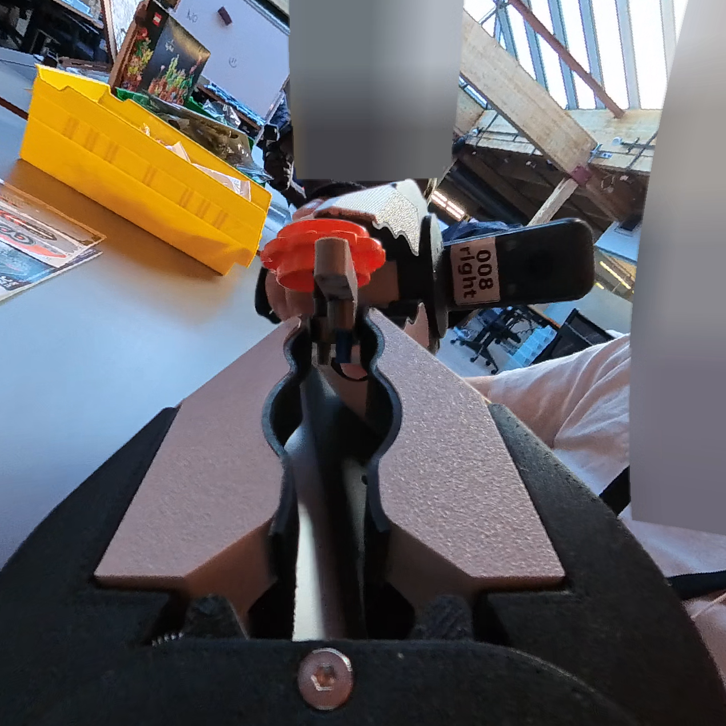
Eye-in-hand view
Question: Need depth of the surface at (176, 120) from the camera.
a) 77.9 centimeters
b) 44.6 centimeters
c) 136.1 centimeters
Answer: a)

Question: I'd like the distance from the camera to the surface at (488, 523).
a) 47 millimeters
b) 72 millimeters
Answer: b)

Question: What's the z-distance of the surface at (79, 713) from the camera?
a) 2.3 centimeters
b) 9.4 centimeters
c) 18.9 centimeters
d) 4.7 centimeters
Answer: d)

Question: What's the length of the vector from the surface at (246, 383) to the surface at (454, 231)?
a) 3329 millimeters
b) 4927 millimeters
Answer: a)

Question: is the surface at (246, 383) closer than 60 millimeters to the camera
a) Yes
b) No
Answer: b)

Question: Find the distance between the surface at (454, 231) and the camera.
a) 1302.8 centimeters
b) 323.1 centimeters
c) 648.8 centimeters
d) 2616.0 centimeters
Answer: b)

